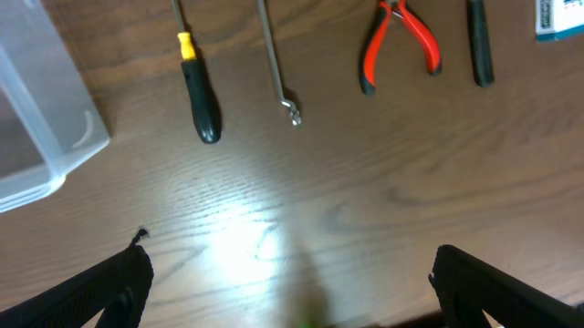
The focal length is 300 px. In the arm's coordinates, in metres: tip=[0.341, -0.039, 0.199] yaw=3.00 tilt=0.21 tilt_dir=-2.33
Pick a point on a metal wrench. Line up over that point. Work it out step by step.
Metal wrench: pixel (273, 56)
Where the gripper would land: (264, 144)
Error right in the image ≈ 0.009 m
Error up in the image ≈ 0.084 m
Image right, in the arm's axes = (cos(yaw), sin(yaw)) = (cos(3.00), sin(3.00)) = (-0.990, 0.141)
Image up, in the arm's axes = (-sin(yaw), cos(yaw)) = (-0.141, -0.990)
Move = error right × image right + error up × image up = 0.009 × (-0.990, 0.141) + 0.084 × (-0.141, -0.990) = (-0.021, -0.082) m
Target = tip + move = (0.341, -0.039) + (-0.021, -0.082) = (0.320, -0.121) m
Length of the move = √((-0.021)² + (-0.082)²) = 0.085 m
Lined up before moving (within 0.02 m)? 0.085 ≥ 0.02, so no
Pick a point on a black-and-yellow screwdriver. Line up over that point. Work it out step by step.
Black-and-yellow screwdriver: pixel (199, 87)
Where the gripper would land: (264, 144)
Error right in the image ≈ -0.057 m
Error up in the image ≈ 0.057 m
Image right, in the arm's axes = (cos(yaw), sin(yaw)) = (cos(3.00), sin(3.00)) = (-0.990, 0.141)
Image up, in the arm's axes = (-sin(yaw), cos(yaw)) = (-0.141, -0.990)
Move = error right × image right + error up × image up = -0.057 × (-0.990, 0.141) + 0.057 × (-0.141, -0.990) = (0.048, -0.064) m
Target = tip + move = (0.341, -0.039) + (0.048, -0.064) = (0.389, -0.103) m
Length of the move = √(0.048² + (-0.064)²) = 0.080 m
Lined up before moving (within 0.02 m)? 0.080 ≥ 0.02, so no
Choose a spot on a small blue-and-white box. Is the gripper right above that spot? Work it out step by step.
Small blue-and-white box: pixel (557, 18)
Where the gripper would land: (264, 144)
Error right in the image ≈ 0.274 m
Error up in the image ≈ 0.119 m
Image right, in the arm's axes = (cos(yaw), sin(yaw)) = (cos(3.00), sin(3.00)) = (-0.990, 0.141)
Image up, in the arm's axes = (-sin(yaw), cos(yaw)) = (-0.141, -0.990)
Move = error right × image right + error up × image up = 0.274 × (-0.990, 0.141) + 0.119 × (-0.141, -0.990) = (-0.288, -0.079) m
Target = tip + move = (0.341, -0.039) + (-0.288, -0.079) = (0.053, -0.118) m
Length of the move = √((-0.288)² + (-0.079)²) = 0.299 m
Lined up (within 0.02 m)? 0.299 ≥ 0.02, so no
